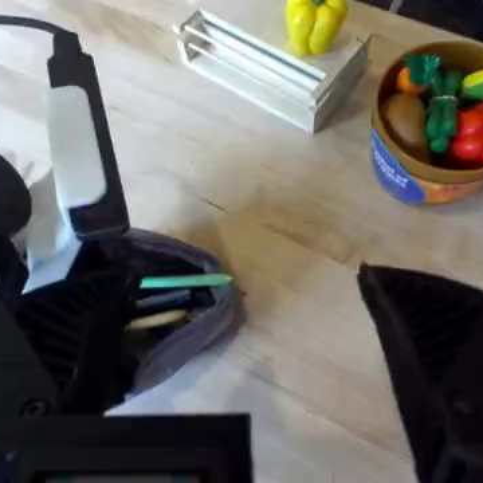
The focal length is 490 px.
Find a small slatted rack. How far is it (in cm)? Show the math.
Position in the image: (266, 67)
Edge pixels: (183, 60), (353, 86)
Apparent span = sqrt((353 - 183)**2 + (86 - 60)**2) = 172 px
Physical span ~ 20.0 cm
Distance from the camera = focal length * physical span / apparent span = 490 * 20.0 / 172 = 57.0 cm
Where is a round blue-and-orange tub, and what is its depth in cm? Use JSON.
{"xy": [399, 175], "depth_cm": 45.0}
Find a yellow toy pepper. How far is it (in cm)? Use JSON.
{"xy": [315, 23], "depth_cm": 46.6}
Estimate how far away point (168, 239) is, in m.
0.441
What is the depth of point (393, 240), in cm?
49.2
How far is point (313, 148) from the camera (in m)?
0.536
